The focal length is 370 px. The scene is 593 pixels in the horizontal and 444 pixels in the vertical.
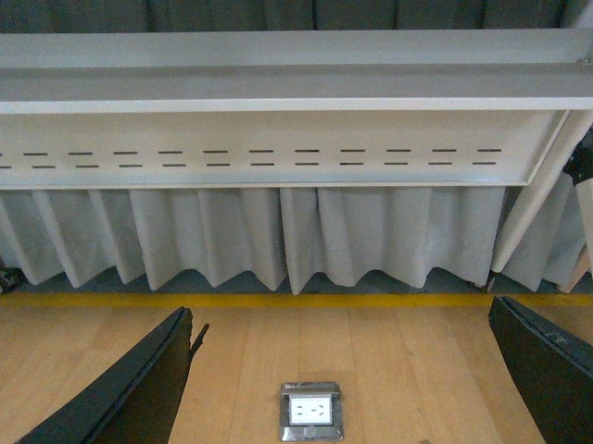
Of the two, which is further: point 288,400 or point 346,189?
point 346,189

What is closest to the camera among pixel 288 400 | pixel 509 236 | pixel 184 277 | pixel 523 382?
pixel 523 382

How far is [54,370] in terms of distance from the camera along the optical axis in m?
0.794

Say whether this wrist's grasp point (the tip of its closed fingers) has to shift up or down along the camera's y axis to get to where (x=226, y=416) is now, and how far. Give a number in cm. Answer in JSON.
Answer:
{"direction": "down", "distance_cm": 33.6}

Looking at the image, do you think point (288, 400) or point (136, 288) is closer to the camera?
point (288, 400)

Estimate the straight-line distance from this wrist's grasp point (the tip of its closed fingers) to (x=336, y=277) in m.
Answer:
0.826

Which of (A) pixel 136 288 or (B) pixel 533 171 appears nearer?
(B) pixel 533 171

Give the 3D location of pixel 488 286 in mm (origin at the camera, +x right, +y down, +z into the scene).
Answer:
(494, 155, 948)

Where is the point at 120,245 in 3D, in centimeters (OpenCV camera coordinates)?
(-43.1, 4.7, 89.7)

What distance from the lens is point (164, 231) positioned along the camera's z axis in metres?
0.895

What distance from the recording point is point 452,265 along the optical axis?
0.941 m

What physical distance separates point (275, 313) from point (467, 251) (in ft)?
1.601

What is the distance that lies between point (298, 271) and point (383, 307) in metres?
0.234

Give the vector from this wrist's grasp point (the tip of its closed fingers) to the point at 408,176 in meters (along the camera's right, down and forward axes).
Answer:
(0.227, -0.129, 0.680)

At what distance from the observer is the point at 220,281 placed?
0.925 meters

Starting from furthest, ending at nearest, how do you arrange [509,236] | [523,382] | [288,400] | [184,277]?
[184,277] > [509,236] > [288,400] > [523,382]

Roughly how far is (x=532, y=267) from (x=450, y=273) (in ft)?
0.613

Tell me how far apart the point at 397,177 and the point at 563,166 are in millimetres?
316

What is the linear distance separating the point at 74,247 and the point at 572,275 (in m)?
1.192

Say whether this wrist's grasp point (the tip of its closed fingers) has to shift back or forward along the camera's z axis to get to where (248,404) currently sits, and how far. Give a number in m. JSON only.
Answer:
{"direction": "forward", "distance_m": 0.616}

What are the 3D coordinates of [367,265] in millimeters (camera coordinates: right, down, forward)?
(175, 97, 925)

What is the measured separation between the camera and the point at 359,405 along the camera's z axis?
712mm

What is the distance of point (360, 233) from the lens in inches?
35.98

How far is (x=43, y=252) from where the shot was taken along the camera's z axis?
95.5 cm

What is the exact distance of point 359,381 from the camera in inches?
29.78

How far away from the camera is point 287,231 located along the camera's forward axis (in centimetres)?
84.5

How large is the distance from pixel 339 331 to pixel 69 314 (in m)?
0.680
